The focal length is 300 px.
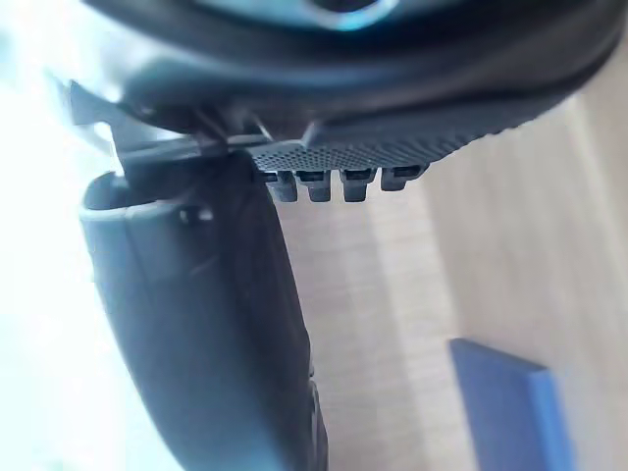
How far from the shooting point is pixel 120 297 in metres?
0.041

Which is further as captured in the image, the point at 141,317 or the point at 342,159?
the point at 342,159

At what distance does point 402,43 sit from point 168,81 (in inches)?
1.37

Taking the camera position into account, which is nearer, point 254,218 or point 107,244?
point 107,244

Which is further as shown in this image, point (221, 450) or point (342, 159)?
point (342, 159)

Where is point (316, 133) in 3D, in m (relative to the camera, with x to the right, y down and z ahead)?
(-0.001, -0.019, 0.054)

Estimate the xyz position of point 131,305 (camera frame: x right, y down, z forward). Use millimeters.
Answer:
(-27, 9, 42)

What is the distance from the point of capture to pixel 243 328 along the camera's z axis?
5.2cm

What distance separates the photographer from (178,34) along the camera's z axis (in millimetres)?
38

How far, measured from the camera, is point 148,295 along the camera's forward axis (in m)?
0.042

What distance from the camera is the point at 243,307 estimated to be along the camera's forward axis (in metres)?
0.052

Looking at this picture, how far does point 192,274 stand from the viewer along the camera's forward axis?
0.142 ft

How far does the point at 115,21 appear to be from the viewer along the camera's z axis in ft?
0.121

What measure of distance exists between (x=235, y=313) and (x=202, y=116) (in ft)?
0.113

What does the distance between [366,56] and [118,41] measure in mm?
33

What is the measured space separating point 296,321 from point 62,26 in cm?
6.8

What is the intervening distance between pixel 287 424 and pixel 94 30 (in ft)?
0.236

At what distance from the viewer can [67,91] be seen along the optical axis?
0.042m

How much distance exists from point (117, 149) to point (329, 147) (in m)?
0.039

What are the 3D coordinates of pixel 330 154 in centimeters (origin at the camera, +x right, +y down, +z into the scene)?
(0.2, -1.9, 6.6)

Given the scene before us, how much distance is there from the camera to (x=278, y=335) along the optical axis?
6.3 cm
